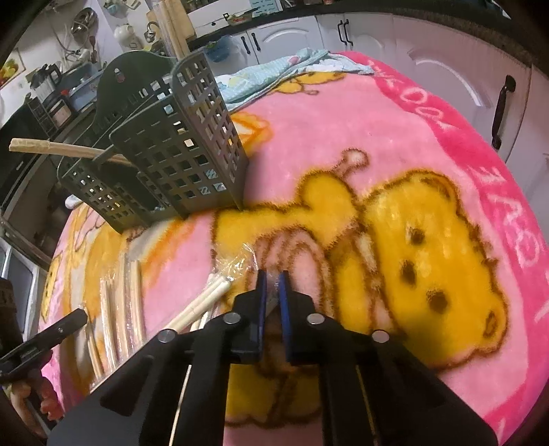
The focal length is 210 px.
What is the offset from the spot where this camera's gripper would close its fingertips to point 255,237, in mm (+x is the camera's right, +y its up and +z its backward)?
(-14, 28, -22)

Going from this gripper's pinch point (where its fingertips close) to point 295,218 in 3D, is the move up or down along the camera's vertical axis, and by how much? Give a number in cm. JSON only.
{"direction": "up", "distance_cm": 4.1}

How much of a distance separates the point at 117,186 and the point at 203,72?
12.1cm

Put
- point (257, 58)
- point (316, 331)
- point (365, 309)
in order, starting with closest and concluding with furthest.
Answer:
1. point (316, 331)
2. point (365, 309)
3. point (257, 58)

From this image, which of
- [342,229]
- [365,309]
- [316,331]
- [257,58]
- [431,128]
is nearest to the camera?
[316,331]

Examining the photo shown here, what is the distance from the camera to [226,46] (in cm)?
84.3

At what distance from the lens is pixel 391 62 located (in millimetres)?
378

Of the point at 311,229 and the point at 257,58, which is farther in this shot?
the point at 257,58

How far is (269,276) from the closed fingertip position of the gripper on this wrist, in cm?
0.5

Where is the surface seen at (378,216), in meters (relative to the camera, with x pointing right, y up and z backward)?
(0.072, 0.006, -0.131)

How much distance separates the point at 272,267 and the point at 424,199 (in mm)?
121

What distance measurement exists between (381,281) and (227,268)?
0.10m

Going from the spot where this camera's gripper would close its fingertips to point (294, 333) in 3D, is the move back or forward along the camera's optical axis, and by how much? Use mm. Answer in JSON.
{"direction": "back", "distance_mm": 56}

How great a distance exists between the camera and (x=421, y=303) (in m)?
0.09

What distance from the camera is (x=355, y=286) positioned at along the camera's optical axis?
0.11 meters

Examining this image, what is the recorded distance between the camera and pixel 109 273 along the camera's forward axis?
0.584 feet

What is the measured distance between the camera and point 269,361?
0.10m

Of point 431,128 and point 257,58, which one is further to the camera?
point 257,58

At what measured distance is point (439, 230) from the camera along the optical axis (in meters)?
0.11

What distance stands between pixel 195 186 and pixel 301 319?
0.12 m

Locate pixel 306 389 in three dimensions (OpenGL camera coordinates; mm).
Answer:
(18, -89, -87)

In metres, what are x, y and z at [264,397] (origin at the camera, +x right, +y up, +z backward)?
(-0.005, -0.097, -0.089)

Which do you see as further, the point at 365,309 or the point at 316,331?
the point at 365,309

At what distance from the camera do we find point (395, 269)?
109mm

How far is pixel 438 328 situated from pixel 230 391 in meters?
0.13

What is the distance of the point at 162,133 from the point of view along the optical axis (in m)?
0.11

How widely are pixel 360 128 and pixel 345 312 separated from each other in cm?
17.5
